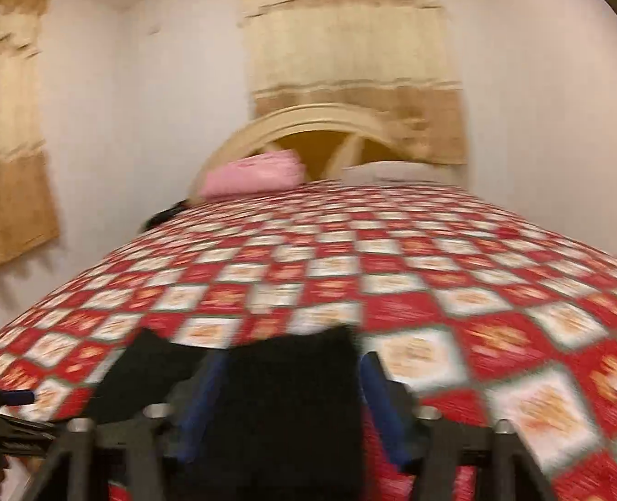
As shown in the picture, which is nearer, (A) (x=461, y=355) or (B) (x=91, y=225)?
(A) (x=461, y=355)

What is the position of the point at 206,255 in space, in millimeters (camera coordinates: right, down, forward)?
(-241, 8, 639)

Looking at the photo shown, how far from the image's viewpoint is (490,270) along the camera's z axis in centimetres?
40.3

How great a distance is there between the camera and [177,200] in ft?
6.587

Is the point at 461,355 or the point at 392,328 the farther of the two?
the point at 392,328

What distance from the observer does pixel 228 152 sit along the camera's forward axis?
1848 millimetres

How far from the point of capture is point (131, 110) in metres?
1.811

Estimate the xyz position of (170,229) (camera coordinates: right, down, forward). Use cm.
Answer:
(-57.3, -9.8, 107.7)

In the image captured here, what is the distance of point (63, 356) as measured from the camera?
294mm

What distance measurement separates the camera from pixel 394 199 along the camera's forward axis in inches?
42.16

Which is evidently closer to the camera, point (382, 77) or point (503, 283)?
point (503, 283)

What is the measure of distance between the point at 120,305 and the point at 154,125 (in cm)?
197.9

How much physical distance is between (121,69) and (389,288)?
2.593m

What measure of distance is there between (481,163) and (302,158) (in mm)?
1255

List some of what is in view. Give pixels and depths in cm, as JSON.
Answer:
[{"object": "pants", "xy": [287, 424], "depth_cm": 16.3}]

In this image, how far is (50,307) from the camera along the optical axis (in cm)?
46.7

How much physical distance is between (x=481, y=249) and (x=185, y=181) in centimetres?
200.4

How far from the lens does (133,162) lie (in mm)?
1903
